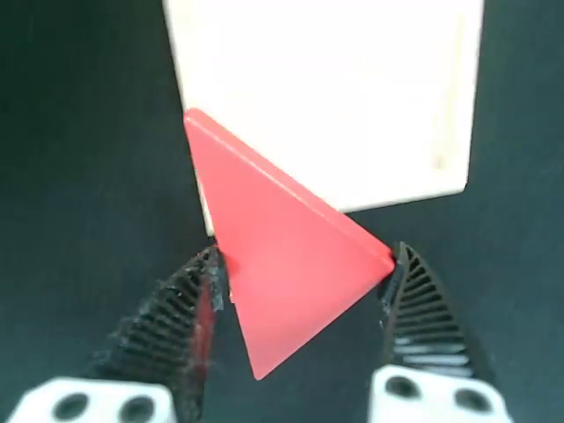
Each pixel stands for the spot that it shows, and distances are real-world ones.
point-to-point distance the spot at (490, 176)–the spot at (349, 403) - 6.0 inches
depth reading for the spot at (183, 60) - 5.9 inches
farther from viewpoint the spot at (349, 403) vs the spot at (173, 297) - the spot at (349, 403)
